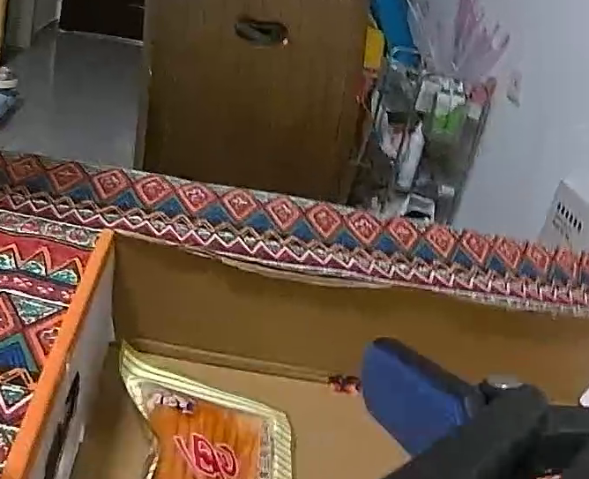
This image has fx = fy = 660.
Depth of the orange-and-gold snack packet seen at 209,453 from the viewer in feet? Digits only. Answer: 0.9
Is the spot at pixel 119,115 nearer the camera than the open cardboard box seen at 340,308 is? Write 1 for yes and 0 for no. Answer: 0
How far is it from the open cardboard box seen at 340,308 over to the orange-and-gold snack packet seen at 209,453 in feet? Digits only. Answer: 0.4
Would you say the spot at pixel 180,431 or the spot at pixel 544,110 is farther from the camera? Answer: spot at pixel 544,110
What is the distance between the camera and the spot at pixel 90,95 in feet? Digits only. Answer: 10.2
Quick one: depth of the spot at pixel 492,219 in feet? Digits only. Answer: 6.2
